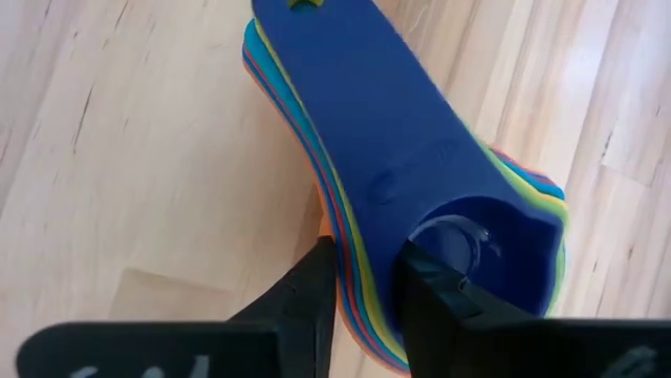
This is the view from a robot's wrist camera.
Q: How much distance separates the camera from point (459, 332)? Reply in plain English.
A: Point (459, 332) is at a depth of 61 millimetres.
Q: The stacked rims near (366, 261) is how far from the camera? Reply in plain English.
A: Measured from the camera, the stacked rims near (366, 261) is 90 millimetres away.
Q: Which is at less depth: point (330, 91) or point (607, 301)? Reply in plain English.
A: Weighing point (330, 91) against point (607, 301) for camera distance, the nearer is point (330, 91).
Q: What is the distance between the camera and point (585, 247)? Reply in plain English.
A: The distance between the lens and point (585, 247) is 201 millimetres.
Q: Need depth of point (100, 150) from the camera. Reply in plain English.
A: The distance from the camera to point (100, 150) is 131 millimetres.
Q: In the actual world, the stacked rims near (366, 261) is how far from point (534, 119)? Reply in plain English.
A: Point (534, 119) lies at a distance from the stacked rims near (366, 261) of about 152 millimetres.
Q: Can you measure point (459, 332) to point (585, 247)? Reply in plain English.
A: Between point (459, 332) and point (585, 247), the distance is 191 millimetres.
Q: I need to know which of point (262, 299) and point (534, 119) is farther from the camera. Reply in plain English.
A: Between point (262, 299) and point (534, 119), the object deeper in the scene is point (534, 119).
